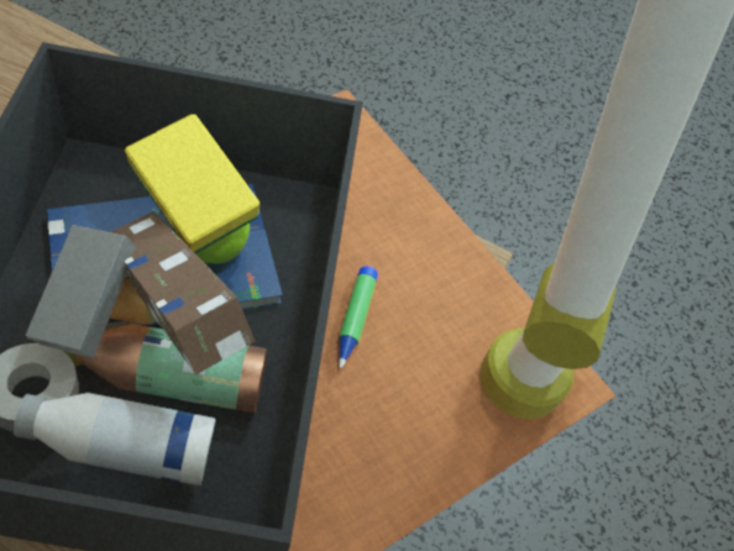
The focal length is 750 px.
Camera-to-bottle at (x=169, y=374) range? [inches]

23.1

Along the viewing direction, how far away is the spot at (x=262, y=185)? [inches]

30.3

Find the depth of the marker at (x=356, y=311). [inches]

26.9

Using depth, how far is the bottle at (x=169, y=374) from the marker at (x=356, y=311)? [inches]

7.1

